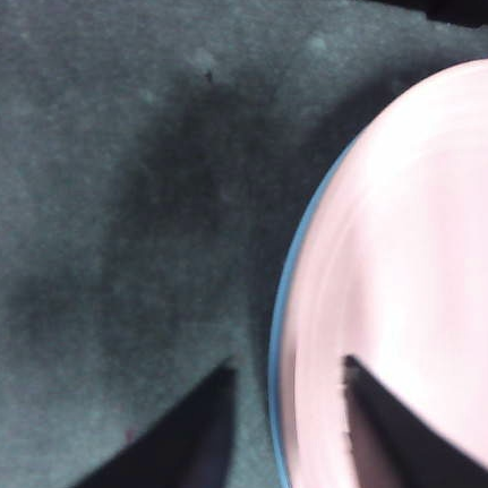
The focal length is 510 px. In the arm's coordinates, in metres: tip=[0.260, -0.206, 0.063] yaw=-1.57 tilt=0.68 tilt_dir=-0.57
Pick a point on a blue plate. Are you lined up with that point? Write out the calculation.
Blue plate: pixel (280, 318)
Spot straight below the gripper: (277, 371)
Error right in the image ≈ 0.002 m
Error up in the image ≈ 0.013 m
Image right, in the arm's axes = (cos(yaw), sin(yaw)) = (cos(-1.57), sin(-1.57)) = (0.001, -1.000)
Image up, in the arm's axes = (-sin(yaw), cos(yaw)) = (1.000, 0.001)
Move = error right · image right + error up · image up = 0.002 · (0.001, -1.000) + 0.013 · (1.000, 0.001) = (0.013, -0.002) m
Goal = tip + move = (0.260, -0.206) + (0.013, -0.002) = (0.273, -0.208) m
Length of the move = √(0.013² + (-0.002)²) = 0.013 m
Lined up (within 0.02 m)? 0.013 < 0.02, so yes
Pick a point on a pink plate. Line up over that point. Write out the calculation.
Pink plate: pixel (487, 284)
Spot straight below the gripper: (277, 371)
Error right in the image ≈ 0.095 m
Error up in the image ≈ 0.029 m
Image right, in the arm's axes = (cos(yaw), sin(yaw)) = (cos(-1.57), sin(-1.57)) = (0.001, -1.000)
Image up, in the arm's axes = (-sin(yaw), cos(yaw)) = (1.000, 0.001)
Move = error right · image right + error up · image up = 0.095 · (0.001, -1.000) + 0.029 · (1.000, 0.001) = (0.029, -0.095) m
Goal = tip + move = (0.260, -0.206) + (0.029, -0.095) = (0.289, -0.301) m
Length of the move = √(0.029² + (-0.095)²) = 0.099 m
Lined up already (within 0.02 m)? 0.099 ≥ 0.02, so no
